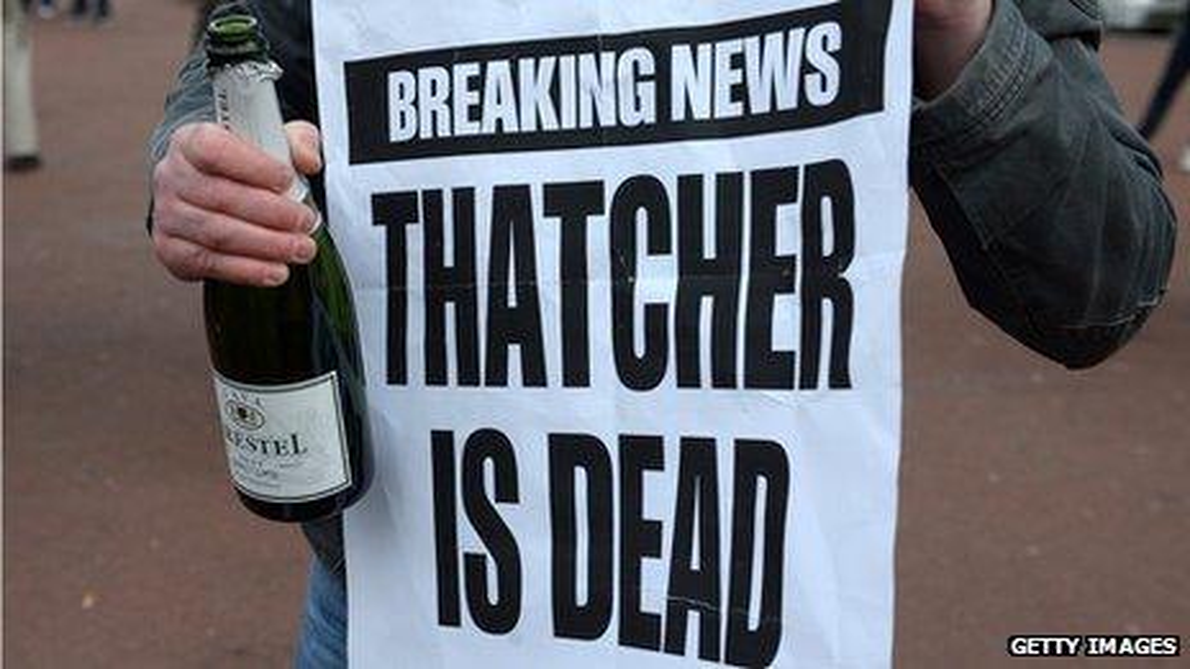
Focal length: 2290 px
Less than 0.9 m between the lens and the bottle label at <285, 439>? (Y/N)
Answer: N
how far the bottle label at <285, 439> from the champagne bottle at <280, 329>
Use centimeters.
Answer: approximately 10.4 cm
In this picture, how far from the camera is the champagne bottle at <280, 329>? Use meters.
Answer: approximately 1.370 m
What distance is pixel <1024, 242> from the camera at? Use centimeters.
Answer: approximately 121.0 cm
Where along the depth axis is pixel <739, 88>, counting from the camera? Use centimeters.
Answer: approximately 122.5 cm
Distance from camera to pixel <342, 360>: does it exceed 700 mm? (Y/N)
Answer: Y
